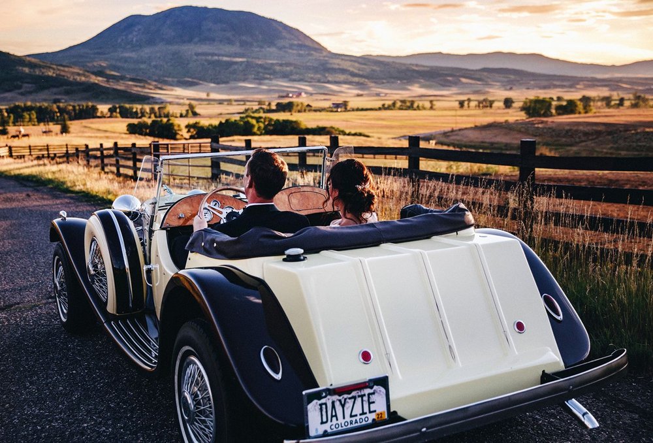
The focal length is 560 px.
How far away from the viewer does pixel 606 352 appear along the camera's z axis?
13.5 ft

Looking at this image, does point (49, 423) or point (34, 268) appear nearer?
point (49, 423)

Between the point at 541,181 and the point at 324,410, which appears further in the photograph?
the point at 541,181

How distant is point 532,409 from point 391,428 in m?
0.74

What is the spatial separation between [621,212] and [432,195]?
5.76m

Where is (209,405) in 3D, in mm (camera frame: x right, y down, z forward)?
(-561, 880, 2695)

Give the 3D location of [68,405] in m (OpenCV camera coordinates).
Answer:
(-1.67, 1.19, 3.65)

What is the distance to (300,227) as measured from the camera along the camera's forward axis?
3482 mm

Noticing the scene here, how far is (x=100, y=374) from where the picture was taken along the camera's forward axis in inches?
162

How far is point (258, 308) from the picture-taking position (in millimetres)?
2637

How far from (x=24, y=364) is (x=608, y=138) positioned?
141 ft

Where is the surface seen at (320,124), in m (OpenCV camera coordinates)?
(-0.79, -13.73, 79.75)

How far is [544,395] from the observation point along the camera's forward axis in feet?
8.48

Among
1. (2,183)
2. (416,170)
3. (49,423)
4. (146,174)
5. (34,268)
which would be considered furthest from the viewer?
(2,183)

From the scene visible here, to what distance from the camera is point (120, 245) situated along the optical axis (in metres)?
4.22

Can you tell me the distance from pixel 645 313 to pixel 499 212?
9.53 feet

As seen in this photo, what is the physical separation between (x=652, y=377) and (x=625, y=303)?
76 centimetres

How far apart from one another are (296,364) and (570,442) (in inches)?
68.7

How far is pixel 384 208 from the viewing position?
8023mm

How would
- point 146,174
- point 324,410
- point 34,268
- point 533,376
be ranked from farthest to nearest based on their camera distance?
point 34,268
point 146,174
point 533,376
point 324,410

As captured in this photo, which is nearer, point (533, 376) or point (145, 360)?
point (533, 376)

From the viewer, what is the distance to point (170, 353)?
3354mm

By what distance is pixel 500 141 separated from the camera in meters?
47.6
